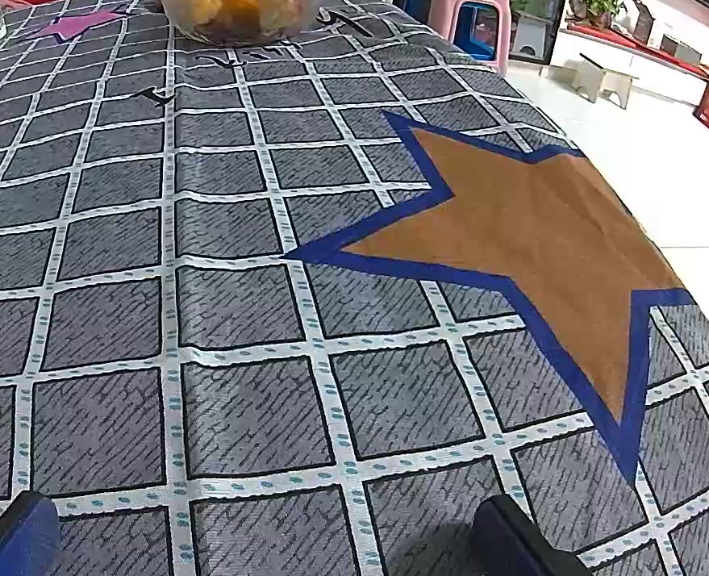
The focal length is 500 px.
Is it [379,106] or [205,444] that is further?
[379,106]

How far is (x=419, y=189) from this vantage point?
20.8 centimetres

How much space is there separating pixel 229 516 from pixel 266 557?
13mm

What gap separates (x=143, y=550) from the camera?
9.4 cm

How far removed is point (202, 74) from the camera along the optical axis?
0.907ft

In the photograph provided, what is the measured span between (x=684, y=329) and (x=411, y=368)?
4.56 inches

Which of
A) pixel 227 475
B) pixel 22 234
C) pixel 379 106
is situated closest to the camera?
pixel 227 475

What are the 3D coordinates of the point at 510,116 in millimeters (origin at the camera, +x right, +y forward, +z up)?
(89, 259, 97)

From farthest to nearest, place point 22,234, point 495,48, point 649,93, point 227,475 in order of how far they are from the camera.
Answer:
1. point 649,93
2. point 495,48
3. point 22,234
4. point 227,475

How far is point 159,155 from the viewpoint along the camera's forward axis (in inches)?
8.10

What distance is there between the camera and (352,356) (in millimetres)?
142

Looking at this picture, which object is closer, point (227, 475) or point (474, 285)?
point (227, 475)

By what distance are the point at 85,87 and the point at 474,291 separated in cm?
26.0

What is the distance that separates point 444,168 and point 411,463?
0.14 m

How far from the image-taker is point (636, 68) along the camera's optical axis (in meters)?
2.16

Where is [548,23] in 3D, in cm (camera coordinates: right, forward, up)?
(93.2, 193.6, 121.7)

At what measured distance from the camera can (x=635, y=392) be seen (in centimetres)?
14.4

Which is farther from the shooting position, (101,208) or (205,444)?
(101,208)

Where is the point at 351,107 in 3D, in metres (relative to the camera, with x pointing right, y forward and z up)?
(0.001, 0.258, 0.098)

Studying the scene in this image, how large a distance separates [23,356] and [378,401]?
0.347ft

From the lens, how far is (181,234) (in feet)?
0.55

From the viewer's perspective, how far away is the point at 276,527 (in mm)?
104

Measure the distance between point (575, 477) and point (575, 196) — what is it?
0.14 m
